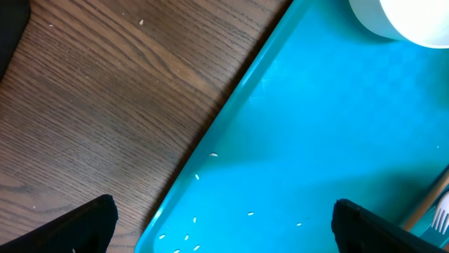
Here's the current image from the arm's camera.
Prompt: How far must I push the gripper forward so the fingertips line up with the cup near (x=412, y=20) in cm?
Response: The axial distance from the jaws to the cup near (x=412, y=20) is 12.6 cm.

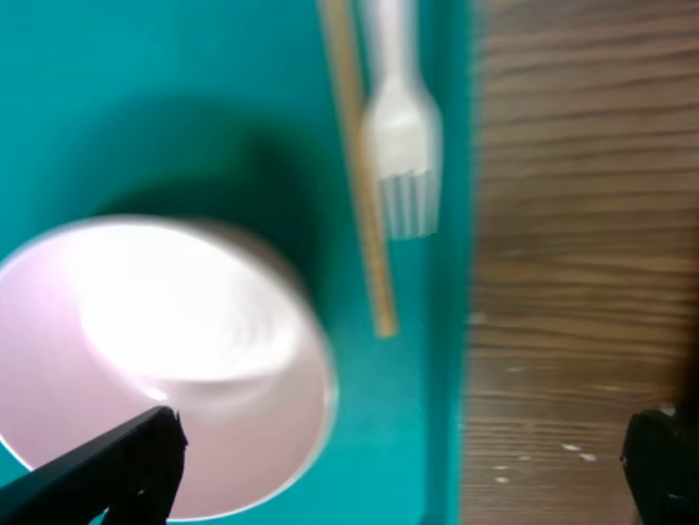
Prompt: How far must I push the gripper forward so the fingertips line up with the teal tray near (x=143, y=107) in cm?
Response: The axial distance from the jaws to the teal tray near (x=143, y=107) is 10.6 cm.

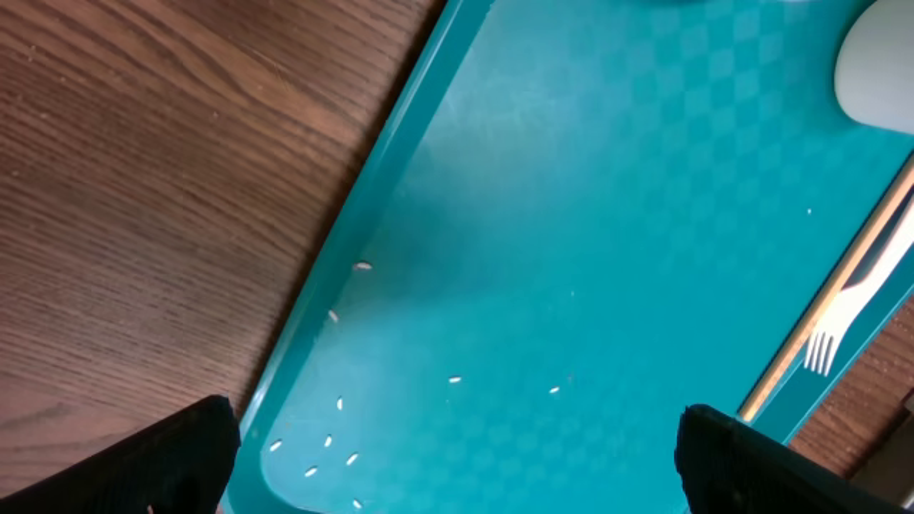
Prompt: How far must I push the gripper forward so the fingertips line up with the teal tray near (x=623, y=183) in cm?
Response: The axial distance from the jaws to the teal tray near (x=623, y=183) is 13.3 cm.

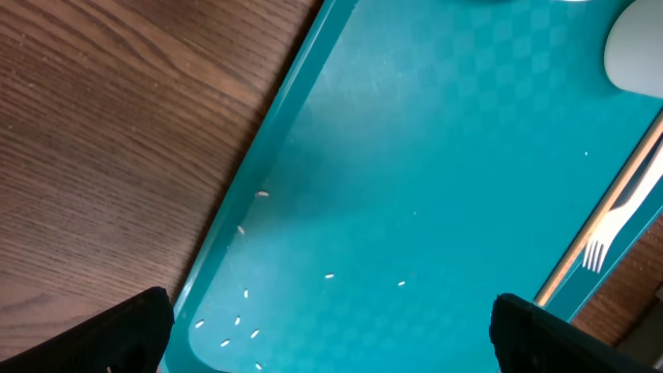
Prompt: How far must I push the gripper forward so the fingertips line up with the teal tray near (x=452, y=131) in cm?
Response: The axial distance from the jaws to the teal tray near (x=452, y=131) is 13.4 cm.

